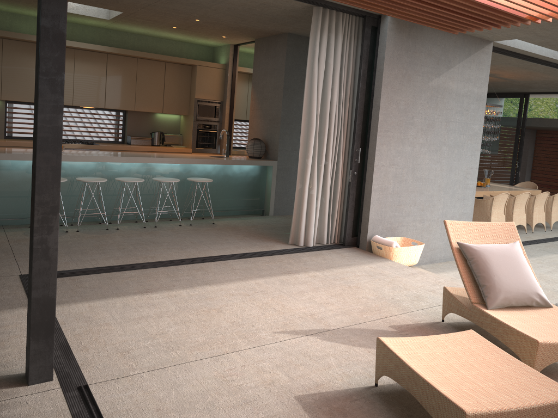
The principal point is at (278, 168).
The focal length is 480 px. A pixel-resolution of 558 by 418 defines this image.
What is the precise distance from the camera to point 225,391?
269 cm

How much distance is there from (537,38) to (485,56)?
0.69m

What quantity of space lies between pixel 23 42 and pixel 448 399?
7820 millimetres

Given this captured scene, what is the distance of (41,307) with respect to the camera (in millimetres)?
2547

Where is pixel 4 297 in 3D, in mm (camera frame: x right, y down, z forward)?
(-2108, 991, 3699)

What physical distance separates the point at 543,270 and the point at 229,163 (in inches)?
192

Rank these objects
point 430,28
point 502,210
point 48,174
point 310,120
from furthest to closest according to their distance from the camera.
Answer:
1. point 502,210
2. point 430,28
3. point 310,120
4. point 48,174

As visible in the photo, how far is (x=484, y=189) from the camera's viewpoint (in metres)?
10.2

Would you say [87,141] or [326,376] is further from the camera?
[87,141]

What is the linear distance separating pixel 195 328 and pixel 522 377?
210 cm

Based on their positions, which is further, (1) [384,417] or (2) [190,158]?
(2) [190,158]

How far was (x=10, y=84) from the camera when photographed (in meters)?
7.56

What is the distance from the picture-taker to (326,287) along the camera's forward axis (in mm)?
4595

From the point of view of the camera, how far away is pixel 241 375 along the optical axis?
113 inches

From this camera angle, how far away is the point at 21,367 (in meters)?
2.73

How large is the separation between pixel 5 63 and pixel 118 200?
3.20 metres

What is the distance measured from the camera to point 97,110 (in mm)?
8847

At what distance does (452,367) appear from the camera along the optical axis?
2.62 meters

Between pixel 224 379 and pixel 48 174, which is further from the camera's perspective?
pixel 224 379

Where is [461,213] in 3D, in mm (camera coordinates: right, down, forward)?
(2714, 661, 7150)

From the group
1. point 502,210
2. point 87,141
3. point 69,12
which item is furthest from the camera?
point 502,210

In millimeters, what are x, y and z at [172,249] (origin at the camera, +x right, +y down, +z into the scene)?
(-1196, 909, 5404)

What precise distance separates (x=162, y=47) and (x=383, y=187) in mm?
5366
